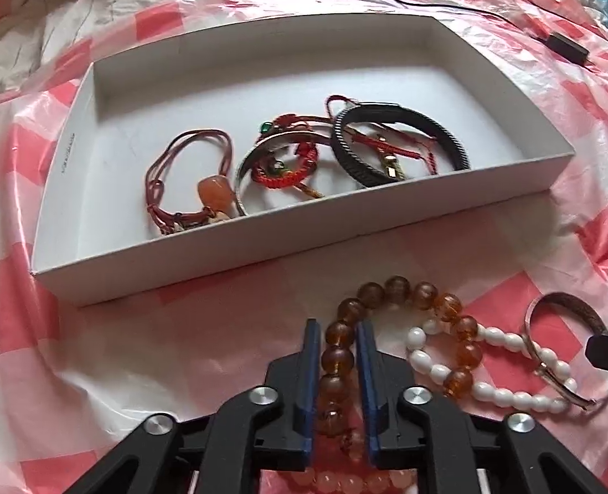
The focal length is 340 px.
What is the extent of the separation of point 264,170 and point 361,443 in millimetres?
133

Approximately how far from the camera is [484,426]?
0.067 metres

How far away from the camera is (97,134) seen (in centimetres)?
19.9

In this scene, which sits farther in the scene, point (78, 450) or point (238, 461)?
point (78, 450)

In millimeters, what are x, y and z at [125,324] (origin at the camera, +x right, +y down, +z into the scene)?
(-79, 34, 133)

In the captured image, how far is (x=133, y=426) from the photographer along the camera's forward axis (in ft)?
0.349

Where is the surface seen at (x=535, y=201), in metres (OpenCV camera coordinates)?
(0.142, -0.028, 0.175)

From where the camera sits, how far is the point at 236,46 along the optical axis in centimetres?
22.5

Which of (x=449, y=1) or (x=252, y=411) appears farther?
(x=449, y=1)

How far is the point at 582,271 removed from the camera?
14.9 cm

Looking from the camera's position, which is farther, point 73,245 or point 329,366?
point 73,245

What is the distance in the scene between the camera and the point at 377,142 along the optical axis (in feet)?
0.595

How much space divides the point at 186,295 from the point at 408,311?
9.5cm

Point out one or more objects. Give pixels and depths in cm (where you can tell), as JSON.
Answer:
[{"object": "pale pink bead bracelet", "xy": [351, 483]}, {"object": "white bead bracelet", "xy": [501, 392]}, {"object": "black ribbed bangle", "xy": [400, 143]}, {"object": "amber bead bracelet", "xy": [446, 307]}, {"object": "orange stone", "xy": [211, 193], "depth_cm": 15.4}, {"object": "white tray", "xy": [247, 229], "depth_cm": 12.7}]

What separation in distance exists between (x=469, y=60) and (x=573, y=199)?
13.6 cm

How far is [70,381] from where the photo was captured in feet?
0.372

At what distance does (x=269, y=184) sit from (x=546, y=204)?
0.555 feet

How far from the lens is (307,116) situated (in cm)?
19.4
